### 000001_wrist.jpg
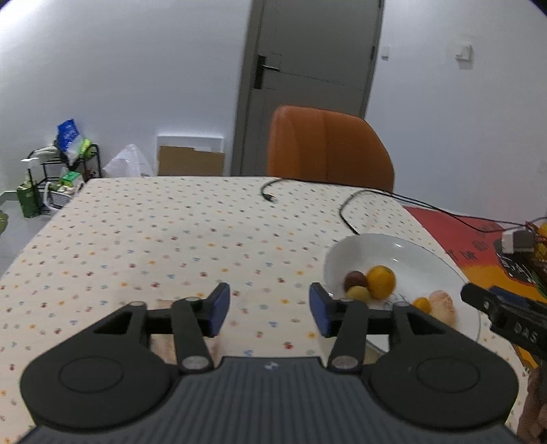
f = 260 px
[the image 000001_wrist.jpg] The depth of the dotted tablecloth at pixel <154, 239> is 326 mm.
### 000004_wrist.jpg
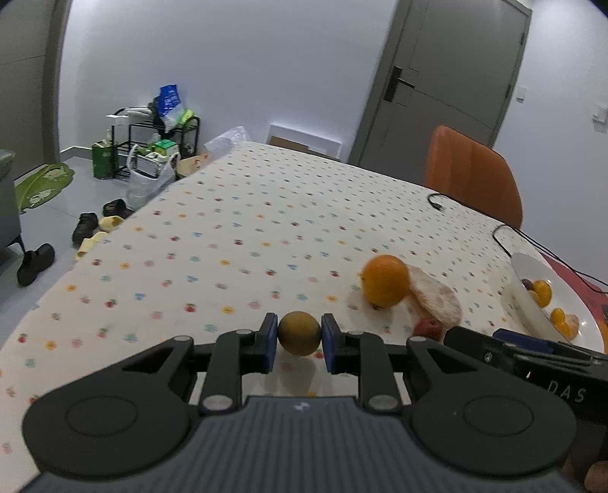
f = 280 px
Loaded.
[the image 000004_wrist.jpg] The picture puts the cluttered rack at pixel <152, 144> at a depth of 1468 mm.
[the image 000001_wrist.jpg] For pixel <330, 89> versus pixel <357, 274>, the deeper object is pixel <330, 89>.
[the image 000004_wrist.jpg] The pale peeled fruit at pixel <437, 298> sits 227 mm from the camera.
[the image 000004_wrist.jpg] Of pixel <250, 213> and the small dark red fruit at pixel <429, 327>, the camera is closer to the small dark red fruit at pixel <429, 327>.
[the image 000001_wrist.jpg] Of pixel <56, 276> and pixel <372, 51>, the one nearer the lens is pixel <56, 276>.
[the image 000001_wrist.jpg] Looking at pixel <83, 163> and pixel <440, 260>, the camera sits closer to pixel <440, 260>.
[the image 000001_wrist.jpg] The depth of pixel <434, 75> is 910 mm.
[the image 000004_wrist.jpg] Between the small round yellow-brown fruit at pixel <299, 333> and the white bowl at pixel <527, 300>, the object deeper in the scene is the white bowl.
